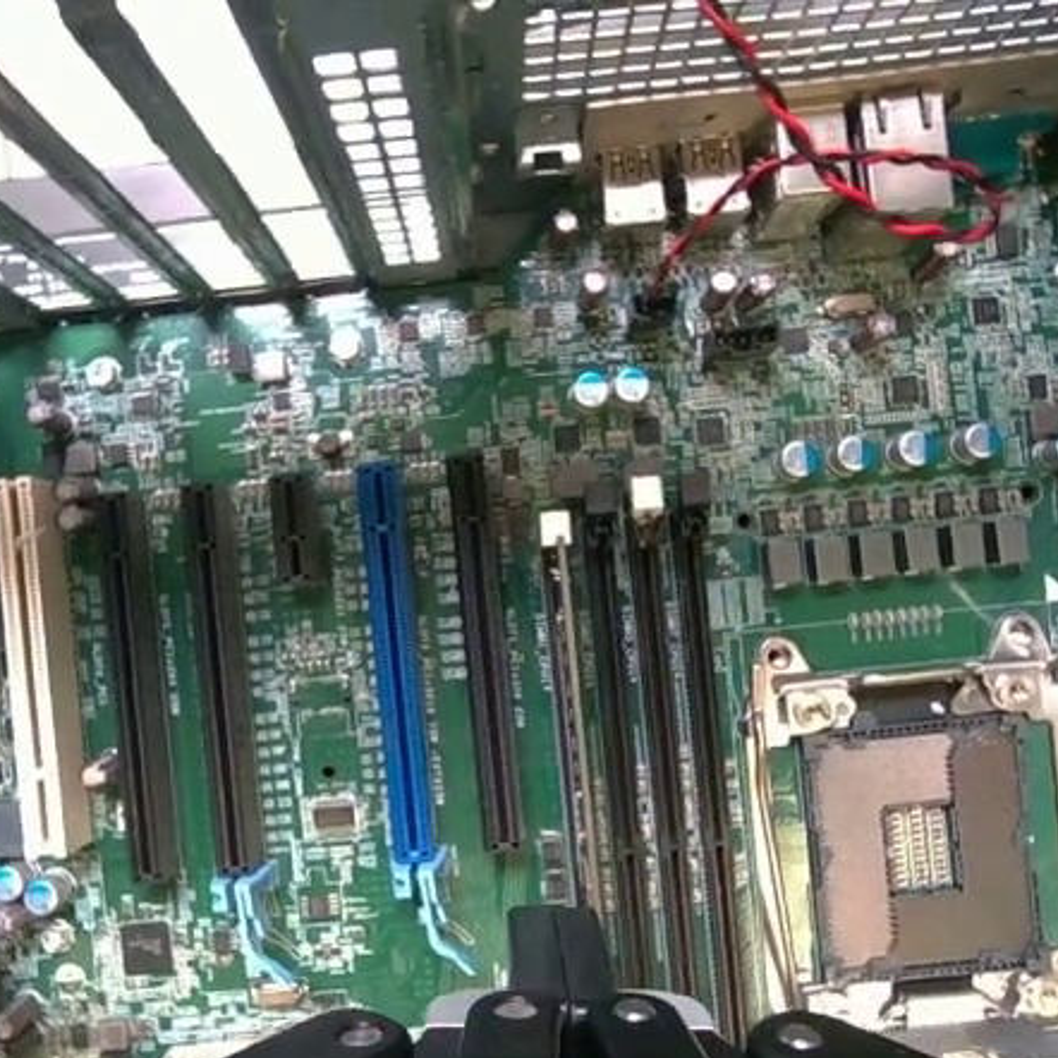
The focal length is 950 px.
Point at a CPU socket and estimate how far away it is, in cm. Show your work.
Pixel: (913, 827)
Endpoints: (905, 665), (941, 1022)
Size in the image = √((941 − 905)² + (1022 − 665)²) = 359 px
True size ≈ 8.2 cm
Distance from the camera = focal length × true size / size in the image = 950 × 8.2 / 359 = 21.7 cm
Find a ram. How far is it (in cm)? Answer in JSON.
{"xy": [566, 719], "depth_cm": 22.0}
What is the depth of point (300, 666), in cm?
22.3
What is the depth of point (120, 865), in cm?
22.3
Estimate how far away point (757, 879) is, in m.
0.218
